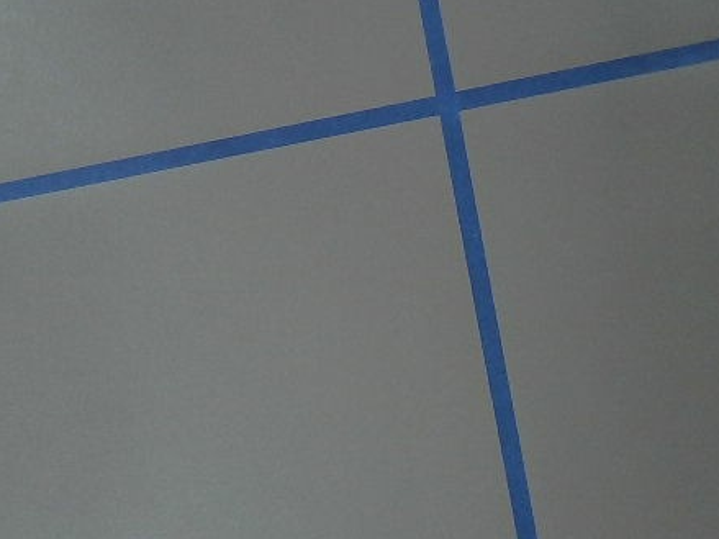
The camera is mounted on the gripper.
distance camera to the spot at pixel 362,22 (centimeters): 38.6
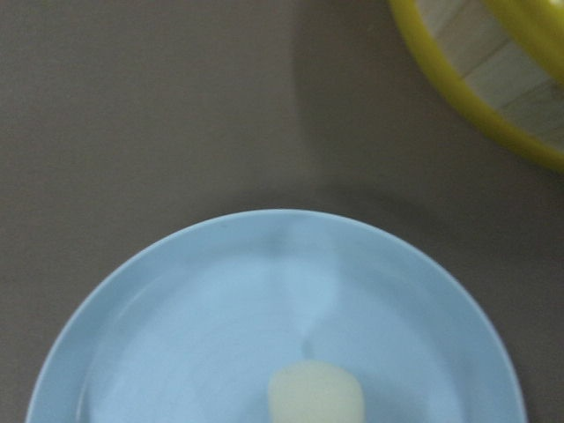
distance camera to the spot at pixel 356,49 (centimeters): 17.4
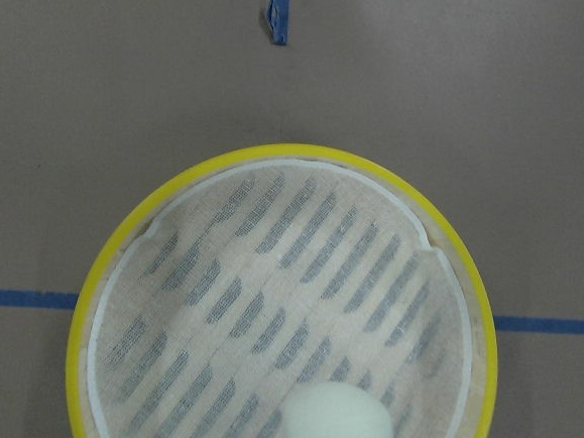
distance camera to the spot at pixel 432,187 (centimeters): 32.1
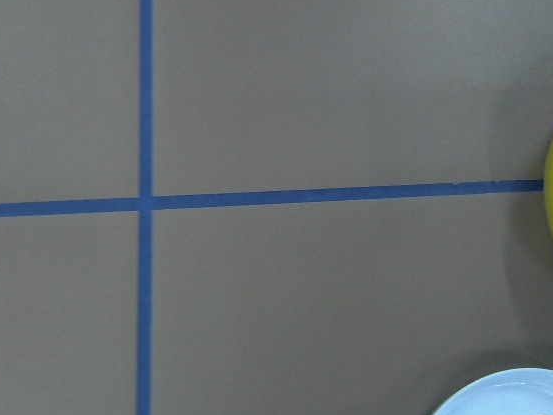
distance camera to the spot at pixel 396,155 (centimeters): 36.0
